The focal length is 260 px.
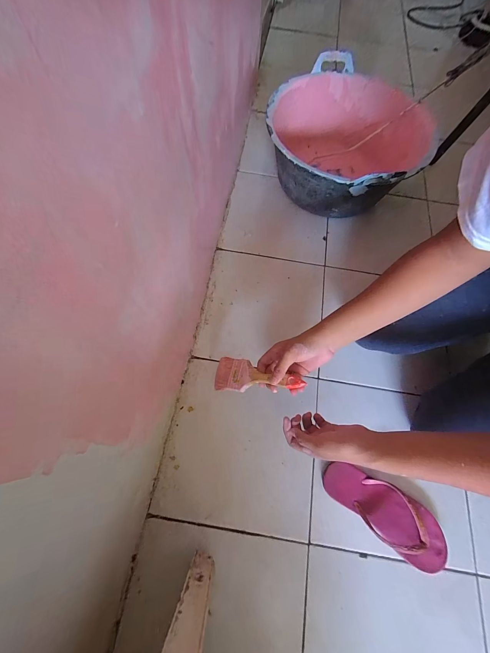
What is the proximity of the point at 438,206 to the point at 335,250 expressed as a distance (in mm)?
325

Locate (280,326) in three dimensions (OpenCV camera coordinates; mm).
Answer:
(85, 0, 620)

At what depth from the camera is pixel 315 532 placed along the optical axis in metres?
0.475

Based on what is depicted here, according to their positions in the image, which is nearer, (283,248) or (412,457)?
(412,457)

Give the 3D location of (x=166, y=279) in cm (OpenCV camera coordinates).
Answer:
(-11.9, -7.2, 39.3)

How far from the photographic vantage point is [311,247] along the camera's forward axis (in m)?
0.717

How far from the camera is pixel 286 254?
0.706 m

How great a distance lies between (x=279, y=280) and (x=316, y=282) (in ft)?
0.306

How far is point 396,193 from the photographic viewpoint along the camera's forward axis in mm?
803

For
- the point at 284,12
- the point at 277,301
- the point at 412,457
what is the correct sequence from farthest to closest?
the point at 284,12
the point at 277,301
the point at 412,457

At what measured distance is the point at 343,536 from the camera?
470 millimetres

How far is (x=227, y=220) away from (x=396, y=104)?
62.3 centimetres

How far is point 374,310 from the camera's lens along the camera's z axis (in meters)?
0.400

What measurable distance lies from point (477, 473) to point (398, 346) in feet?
0.806

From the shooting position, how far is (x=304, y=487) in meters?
0.500

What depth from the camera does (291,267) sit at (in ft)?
2.234

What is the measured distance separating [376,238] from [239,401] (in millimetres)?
740

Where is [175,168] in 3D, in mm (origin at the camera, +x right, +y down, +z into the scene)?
(-101, -228, 372)

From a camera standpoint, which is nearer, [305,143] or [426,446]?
[426,446]

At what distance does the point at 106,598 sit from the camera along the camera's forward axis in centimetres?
43.7

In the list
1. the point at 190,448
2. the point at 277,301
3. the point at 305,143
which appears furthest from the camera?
the point at 305,143

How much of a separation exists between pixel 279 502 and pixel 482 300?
1.630 ft
